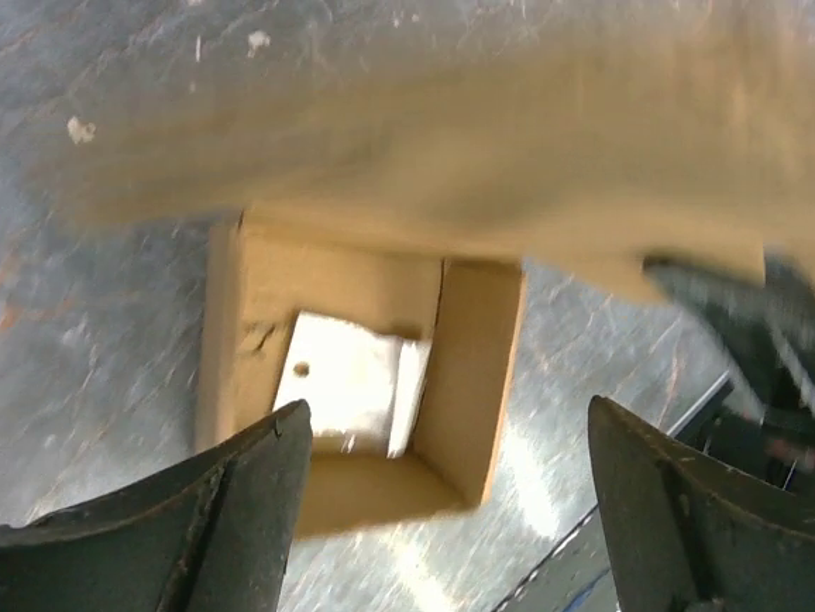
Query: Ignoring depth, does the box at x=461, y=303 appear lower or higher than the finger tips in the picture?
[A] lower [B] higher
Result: B
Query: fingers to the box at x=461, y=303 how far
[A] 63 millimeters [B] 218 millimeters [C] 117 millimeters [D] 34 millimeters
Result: C
